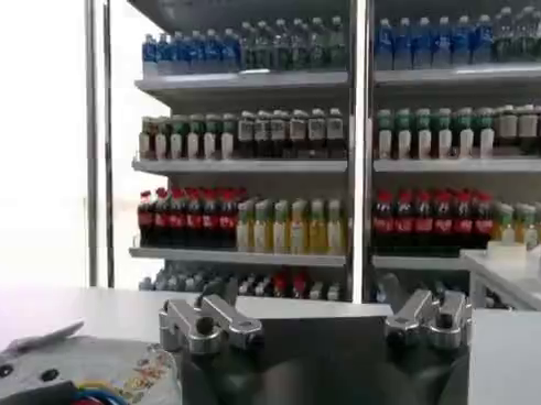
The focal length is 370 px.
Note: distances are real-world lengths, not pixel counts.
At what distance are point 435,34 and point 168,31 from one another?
49.51 inches

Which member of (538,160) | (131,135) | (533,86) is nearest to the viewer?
(538,160)

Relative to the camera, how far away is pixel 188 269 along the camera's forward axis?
67.28 inches

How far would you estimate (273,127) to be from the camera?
4.774ft

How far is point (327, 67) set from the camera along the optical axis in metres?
1.44

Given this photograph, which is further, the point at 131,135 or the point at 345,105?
the point at 131,135

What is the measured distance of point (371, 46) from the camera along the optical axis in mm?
1242

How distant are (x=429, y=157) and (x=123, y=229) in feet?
5.78

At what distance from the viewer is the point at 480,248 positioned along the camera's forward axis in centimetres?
124.9

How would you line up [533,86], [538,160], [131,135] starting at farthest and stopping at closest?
[131,135]
[533,86]
[538,160]

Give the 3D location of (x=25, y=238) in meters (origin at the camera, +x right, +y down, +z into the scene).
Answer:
(-1.549, 0.229, 2.448)

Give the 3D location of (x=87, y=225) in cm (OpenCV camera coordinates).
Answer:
(-109.3, 13.7, 228.8)

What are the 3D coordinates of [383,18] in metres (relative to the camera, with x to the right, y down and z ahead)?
(0.461, -0.747, 1.450)

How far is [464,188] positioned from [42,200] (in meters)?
2.43

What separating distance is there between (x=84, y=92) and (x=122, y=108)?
283 mm

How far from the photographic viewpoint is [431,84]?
4.388 feet

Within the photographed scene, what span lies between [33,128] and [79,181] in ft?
1.48

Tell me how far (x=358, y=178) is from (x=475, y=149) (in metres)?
0.47

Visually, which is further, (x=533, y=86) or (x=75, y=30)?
(x=75, y=30)

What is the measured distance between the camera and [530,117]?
121.1 cm

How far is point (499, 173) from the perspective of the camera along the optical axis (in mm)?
1474

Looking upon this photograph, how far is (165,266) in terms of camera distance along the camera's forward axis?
1.84 meters

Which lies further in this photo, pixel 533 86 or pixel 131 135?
pixel 131 135
